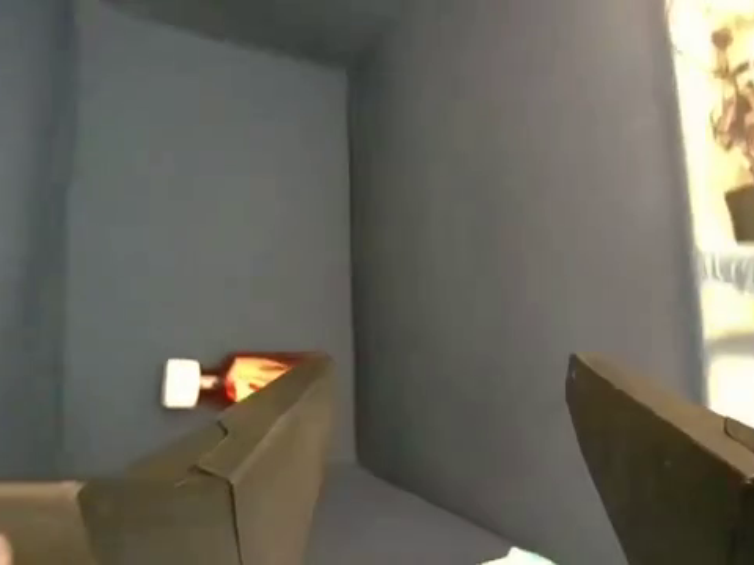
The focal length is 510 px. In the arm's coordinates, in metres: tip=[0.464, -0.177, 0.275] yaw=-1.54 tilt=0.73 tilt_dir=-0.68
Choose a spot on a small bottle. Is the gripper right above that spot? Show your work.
Small bottle: at (225, 377)
Spot straight below the gripper: (211, 368)
Offset right in the image ≈ 0.008 m
Offset up in the image ≈ -0.006 m
Image right, in the arm's axes = (cos(yaw), sin(yaw)) = (cos(-1.54), sin(-1.54)) = (0.031, -1.000)
Image up, in the arm's axes = (-sin(yaw), cos(yaw)) = (1.000, 0.031)
Move = offset right * image right + offset up * image up = 0.008 * (0.031, -1.000) + (-0.006) * (1.000, 0.031) = (-0.006, -0.008) m
Target = tip + move = (0.464, -0.177) + (-0.006, -0.008) = (0.458, -0.185) m
Distance to move = sqrt((-0.006)^2 + (-0.008)^2) = 0.010 m
Lined up (within 0.02 m)? 0.010 < 0.02, so yes
